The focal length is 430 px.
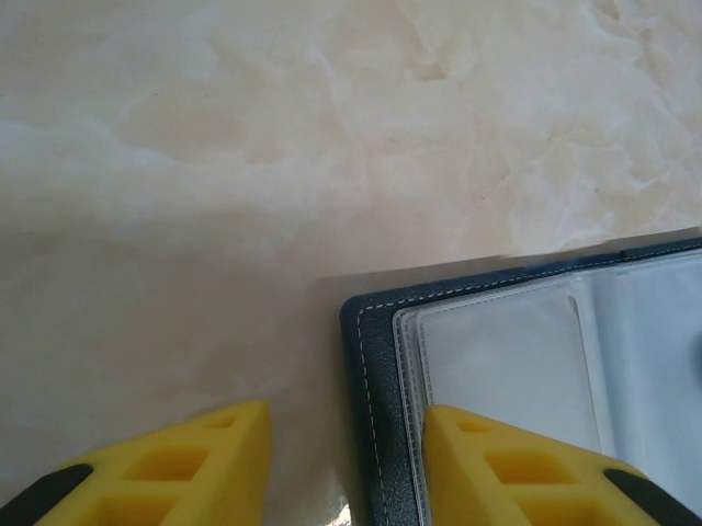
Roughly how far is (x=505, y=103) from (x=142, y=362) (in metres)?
0.123

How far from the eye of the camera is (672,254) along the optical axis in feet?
0.475

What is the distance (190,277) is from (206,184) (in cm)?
2.1

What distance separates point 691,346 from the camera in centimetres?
14.3

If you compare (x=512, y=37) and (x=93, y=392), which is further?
(x=512, y=37)

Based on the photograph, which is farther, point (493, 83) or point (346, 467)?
point (493, 83)

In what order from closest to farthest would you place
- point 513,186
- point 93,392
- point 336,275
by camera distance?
1. point 93,392
2. point 336,275
3. point 513,186

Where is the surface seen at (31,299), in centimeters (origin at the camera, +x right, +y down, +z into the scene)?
(-6.0, 0.6, 8.2)

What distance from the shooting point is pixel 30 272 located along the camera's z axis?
83 mm

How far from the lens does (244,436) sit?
7.4 cm

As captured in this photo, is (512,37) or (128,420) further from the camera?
(512,37)

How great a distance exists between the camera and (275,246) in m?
0.101

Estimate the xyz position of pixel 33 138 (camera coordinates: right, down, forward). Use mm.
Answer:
(-62, -25, 85)

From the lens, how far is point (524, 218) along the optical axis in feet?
0.430

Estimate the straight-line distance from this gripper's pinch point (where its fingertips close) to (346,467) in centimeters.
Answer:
1.7

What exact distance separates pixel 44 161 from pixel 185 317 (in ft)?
0.136

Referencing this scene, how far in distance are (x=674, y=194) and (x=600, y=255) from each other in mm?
54

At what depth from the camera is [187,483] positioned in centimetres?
5.9

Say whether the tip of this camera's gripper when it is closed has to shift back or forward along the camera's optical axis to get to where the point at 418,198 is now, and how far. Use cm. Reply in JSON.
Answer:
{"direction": "forward", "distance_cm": 2.3}

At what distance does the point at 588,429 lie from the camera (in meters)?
0.122

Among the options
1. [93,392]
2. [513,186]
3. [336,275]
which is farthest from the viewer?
[513,186]

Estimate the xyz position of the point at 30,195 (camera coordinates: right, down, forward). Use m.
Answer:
(-0.061, -0.014, 0.084)

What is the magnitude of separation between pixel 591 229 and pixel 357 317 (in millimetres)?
93

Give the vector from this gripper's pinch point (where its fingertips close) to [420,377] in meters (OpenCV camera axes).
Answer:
(0.018, -0.007, 0.011)

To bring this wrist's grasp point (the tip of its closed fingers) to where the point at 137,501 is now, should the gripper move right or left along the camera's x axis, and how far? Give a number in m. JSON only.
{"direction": "left", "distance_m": 0.029}

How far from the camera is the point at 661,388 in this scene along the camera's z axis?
13.6 cm

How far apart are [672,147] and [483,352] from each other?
0.405 ft
